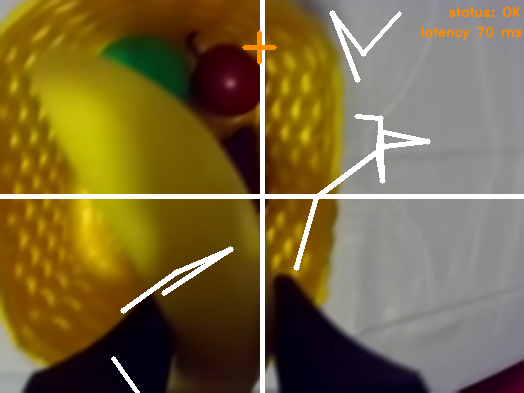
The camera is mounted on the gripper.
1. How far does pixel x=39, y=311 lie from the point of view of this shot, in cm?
19.9 cm or so.
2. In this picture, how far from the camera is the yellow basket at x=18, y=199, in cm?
Roughly 18.8 cm.
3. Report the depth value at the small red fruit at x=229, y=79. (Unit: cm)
23.2 cm from the camera.
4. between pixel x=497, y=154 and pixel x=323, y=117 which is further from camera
Looks like pixel x=497, y=154.
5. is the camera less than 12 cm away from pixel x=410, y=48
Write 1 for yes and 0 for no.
0
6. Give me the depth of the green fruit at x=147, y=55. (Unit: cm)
That's 20.4 cm.
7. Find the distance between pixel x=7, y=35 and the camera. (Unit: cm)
The camera is 14.4 cm from pixel x=7, y=35.
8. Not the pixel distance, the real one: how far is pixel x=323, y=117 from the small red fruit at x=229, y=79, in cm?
6.3 cm
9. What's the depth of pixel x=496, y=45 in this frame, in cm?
About 31.3 cm.
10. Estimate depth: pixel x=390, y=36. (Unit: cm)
It's roughly 29.0 cm from the lens.
